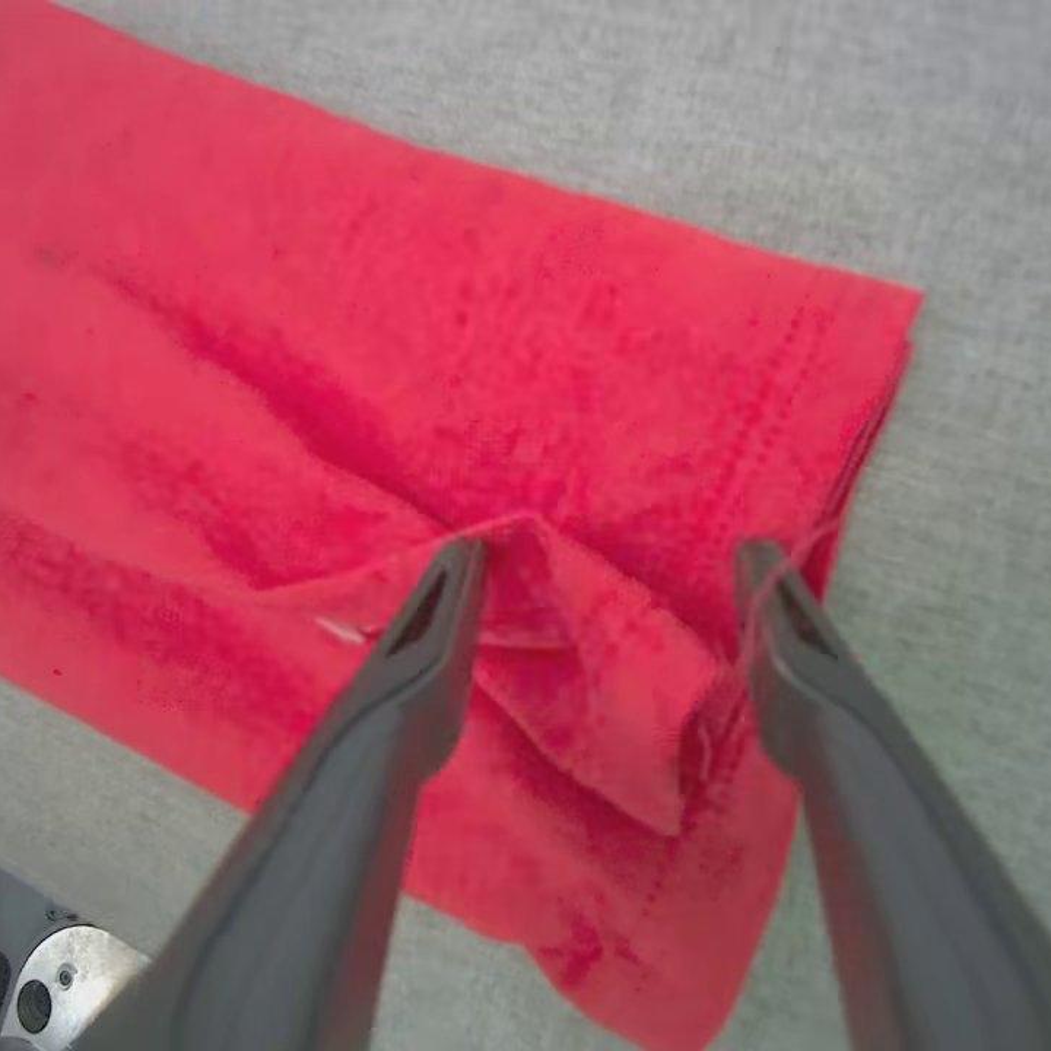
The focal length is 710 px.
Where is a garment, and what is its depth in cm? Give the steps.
Location: (140, 345)
Edges: (126, 742), (332, 116)
Apparent span = sqrt((332 - 126)^2 + (742 - 116)^2) = 659 px
True span ≈ 13.9 cm
Distance from the camera = focal length * true span / apparent span = 710 * 13.9 / 659 = 15.0 cm
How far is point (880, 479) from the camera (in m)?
0.121
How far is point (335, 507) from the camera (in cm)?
13.2
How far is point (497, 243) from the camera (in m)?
0.132
